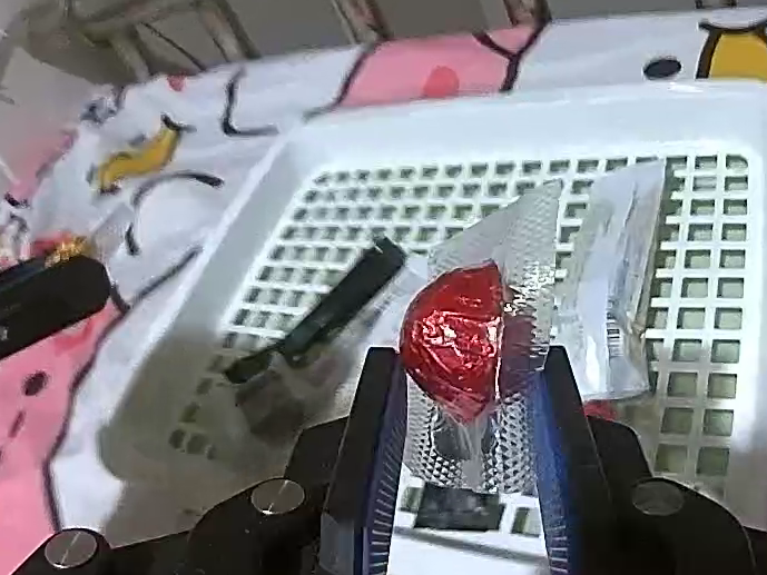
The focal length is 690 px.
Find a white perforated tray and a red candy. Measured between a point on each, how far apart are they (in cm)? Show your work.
White perforated tray: at (726, 424), depth: about 22.8 cm
Red candy: at (453, 324), depth: about 11.1 cm
Gap in the image plane: about 11.8 cm
Depth gap = 22.8 - 11.1 = 11.7 cm
Total distance = sqrt(gap in the image plane^2 + depth gap^2) = sqrt(11.8^2 + 11.7^2) = 16.6 cm
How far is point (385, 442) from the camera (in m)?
0.091
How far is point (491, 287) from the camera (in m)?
0.113
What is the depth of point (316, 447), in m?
0.089
